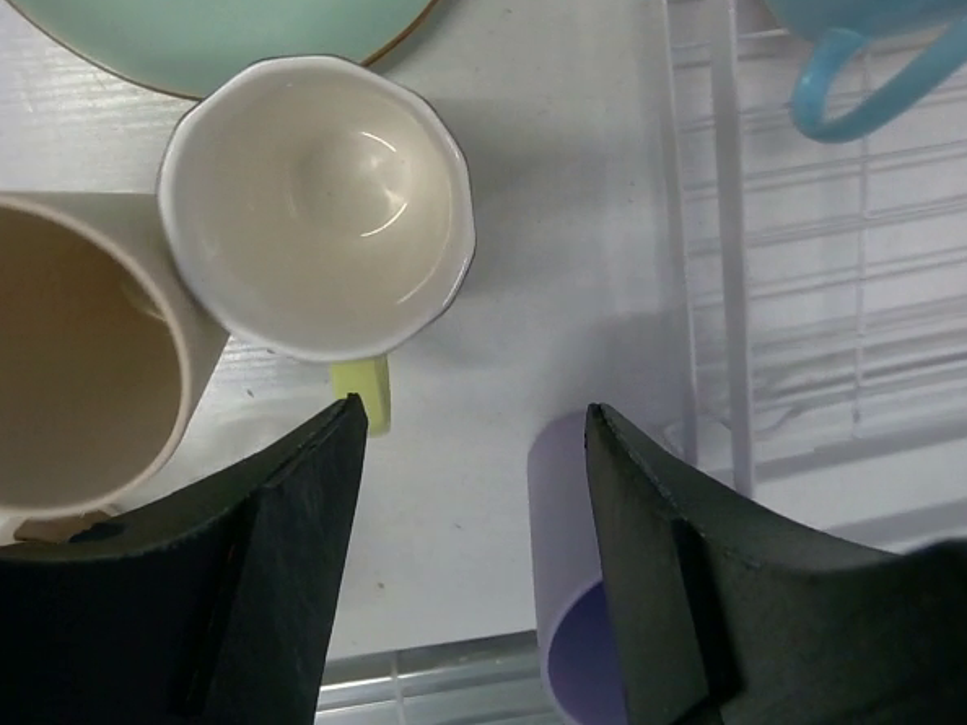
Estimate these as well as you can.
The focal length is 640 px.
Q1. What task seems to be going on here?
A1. Handling or sorting dishes with a gripper

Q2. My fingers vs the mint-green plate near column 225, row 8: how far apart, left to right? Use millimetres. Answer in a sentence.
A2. Centering the tool tip on the mint-green plate near column 225, row 8 calls for a sideways translation of 103 mm left.

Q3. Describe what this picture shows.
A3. A dark two-fingered gripper hovers over a pale surface holding several pieces of tableware, with a white wire rack on the right.

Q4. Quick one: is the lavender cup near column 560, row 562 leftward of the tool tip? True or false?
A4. False

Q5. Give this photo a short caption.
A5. Gripper above colourful tableware and a rack

